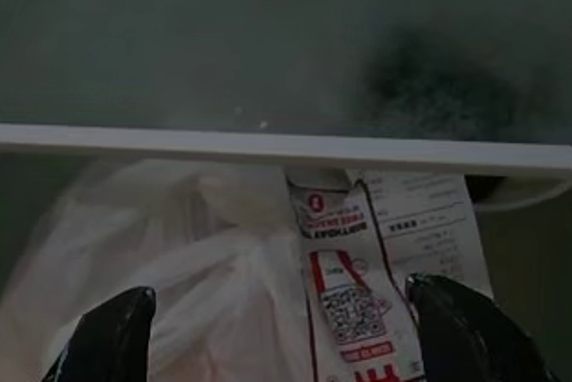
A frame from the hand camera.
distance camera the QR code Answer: about 34 cm
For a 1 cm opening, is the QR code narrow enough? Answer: no
